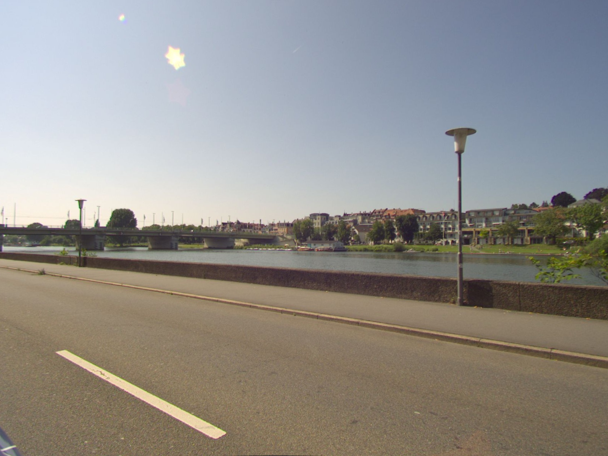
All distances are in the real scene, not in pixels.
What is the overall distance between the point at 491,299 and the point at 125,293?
33.0ft

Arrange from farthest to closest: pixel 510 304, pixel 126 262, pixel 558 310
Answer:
pixel 126 262
pixel 510 304
pixel 558 310

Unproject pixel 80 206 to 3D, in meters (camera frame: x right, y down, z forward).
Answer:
(-13.44, -1.28, 21.90)

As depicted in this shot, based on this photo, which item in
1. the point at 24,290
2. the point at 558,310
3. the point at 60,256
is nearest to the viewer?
the point at 558,310

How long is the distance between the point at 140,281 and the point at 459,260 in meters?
11.7

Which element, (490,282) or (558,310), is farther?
(490,282)

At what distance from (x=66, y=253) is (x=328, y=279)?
2311 cm

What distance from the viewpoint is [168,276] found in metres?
16.2

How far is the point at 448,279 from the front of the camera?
30.3ft

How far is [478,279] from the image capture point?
9066 mm

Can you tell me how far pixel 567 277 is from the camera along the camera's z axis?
27.4ft

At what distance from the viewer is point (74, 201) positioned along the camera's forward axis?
71.3 feet

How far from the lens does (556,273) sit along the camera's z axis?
8.80 m

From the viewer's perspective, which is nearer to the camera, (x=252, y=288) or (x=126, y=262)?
(x=252, y=288)

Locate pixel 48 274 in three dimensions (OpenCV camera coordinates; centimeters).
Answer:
(-1234, 222, 1751)

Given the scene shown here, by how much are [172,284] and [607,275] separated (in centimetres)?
1224

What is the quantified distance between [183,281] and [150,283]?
1.22 metres

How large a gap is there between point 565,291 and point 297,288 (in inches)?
263

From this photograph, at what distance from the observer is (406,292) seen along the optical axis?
9710 millimetres

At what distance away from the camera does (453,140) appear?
8921 mm

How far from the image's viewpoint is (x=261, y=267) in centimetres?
1341

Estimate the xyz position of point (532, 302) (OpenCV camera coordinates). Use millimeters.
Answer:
(4690, 1496, 8150)

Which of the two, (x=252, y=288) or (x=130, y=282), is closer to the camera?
(x=252, y=288)
